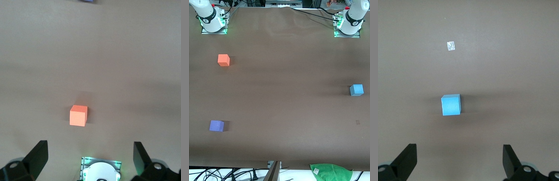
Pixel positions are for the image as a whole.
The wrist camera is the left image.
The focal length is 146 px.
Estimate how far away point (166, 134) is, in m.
0.638
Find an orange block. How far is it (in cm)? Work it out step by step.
Location: (78, 115)
Edge pixels: (77, 125), (79, 105)
Size in the image = sqrt((79 - 77)^2 + (125 - 105)^2) = 20 px
Actual size: about 8.3 cm
Distance = focal length * actual size / size in the image = 146 * 8.3 / 20 = 60.6 cm
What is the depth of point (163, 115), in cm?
61.0
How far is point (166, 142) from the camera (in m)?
0.650
